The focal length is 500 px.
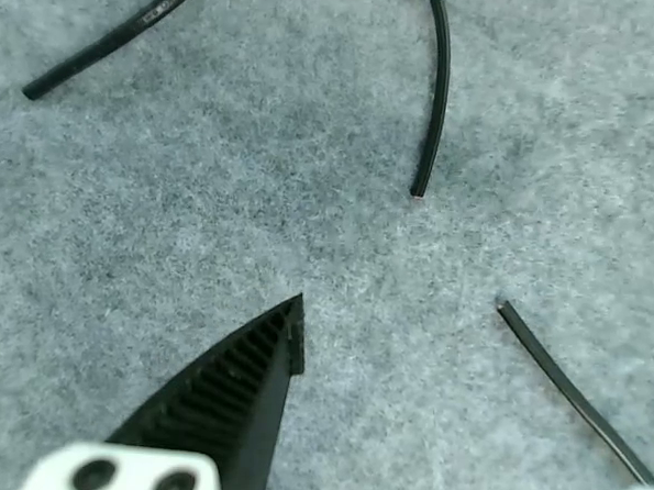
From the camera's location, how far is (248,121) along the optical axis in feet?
0.540

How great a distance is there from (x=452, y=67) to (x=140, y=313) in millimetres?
131

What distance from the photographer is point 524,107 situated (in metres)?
0.163

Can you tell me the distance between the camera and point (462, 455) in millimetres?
158

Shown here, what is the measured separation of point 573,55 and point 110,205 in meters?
0.160

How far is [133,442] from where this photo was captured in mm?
82

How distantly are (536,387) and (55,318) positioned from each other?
0.513ft

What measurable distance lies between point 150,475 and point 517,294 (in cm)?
12.4

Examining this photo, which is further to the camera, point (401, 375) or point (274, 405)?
point (401, 375)

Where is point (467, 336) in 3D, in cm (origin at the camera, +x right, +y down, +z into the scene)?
(4.5, 2.9, 15.9)

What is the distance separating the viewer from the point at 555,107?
0.163 meters

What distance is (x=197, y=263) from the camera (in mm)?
163

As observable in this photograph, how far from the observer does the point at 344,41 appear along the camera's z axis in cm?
16.5

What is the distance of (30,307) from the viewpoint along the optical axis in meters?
0.163

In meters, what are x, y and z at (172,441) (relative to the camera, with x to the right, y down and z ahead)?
(-0.026, 0.033, 0.084)

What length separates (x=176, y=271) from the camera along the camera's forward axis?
0.163 metres

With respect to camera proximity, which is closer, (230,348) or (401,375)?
(230,348)

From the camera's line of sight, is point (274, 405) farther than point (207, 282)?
No

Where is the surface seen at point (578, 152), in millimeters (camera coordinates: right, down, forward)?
(82, -30, 162)

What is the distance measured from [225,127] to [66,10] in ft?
0.222

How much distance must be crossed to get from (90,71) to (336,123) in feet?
0.276
